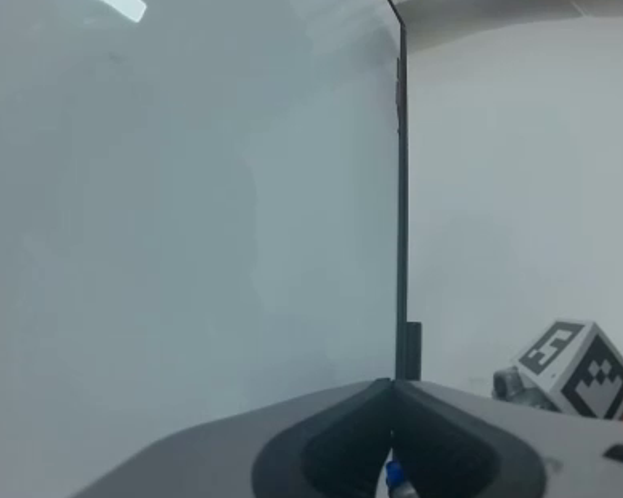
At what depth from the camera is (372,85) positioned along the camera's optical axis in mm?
258

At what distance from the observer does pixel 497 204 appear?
653 mm

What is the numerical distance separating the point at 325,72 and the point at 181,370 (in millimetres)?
234

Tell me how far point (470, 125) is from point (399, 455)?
1.114 m

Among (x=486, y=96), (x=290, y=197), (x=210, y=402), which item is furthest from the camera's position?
(x=486, y=96)

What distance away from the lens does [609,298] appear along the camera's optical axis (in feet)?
1.103

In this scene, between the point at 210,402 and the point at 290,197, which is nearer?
the point at 210,402

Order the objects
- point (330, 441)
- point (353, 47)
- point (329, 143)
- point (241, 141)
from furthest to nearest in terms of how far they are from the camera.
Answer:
1. point (353, 47)
2. point (329, 143)
3. point (241, 141)
4. point (330, 441)

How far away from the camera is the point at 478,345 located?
0.596 metres

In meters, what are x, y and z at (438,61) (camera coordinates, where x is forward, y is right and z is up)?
(1.003, 0.603, 1.045)

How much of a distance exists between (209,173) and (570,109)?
117.5 cm

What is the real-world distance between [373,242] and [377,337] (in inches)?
3.61

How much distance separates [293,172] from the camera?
16.0 centimetres

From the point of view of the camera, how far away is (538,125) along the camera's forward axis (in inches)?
23.11

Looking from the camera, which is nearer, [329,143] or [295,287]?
[295,287]

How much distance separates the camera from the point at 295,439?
5.6cm

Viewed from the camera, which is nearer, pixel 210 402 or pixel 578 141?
pixel 210 402

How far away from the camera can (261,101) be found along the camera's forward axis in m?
0.143

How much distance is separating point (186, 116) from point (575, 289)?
884 millimetres

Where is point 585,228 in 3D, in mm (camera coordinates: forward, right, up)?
(426, 810, 80)

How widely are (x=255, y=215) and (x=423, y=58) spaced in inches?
61.39

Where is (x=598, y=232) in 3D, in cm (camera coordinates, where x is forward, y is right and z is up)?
(39.3, 83.7, 6.5)

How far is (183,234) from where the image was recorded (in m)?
0.108
